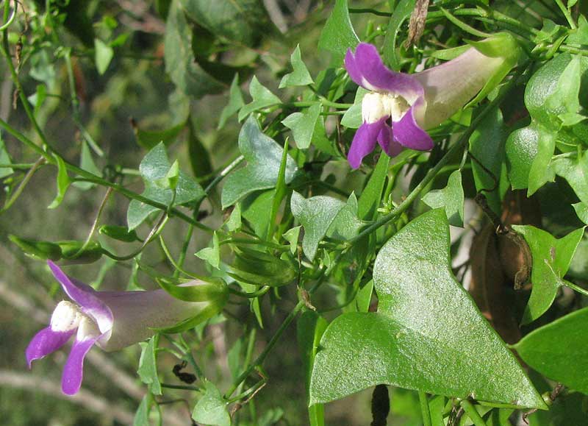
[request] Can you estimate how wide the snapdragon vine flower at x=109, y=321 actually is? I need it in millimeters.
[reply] I'd put it at 16 mm.
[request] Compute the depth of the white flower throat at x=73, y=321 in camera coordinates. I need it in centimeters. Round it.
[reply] It's roughly 15 cm from the lens.
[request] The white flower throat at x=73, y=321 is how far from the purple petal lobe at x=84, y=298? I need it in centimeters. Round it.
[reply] Straight line: 1 cm.
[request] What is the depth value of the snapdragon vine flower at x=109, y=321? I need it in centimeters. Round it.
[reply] I'd estimate 14 cm.
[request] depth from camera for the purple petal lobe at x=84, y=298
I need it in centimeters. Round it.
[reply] Close to 14 cm.
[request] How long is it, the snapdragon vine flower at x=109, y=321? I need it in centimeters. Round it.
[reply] It's 3 cm long.
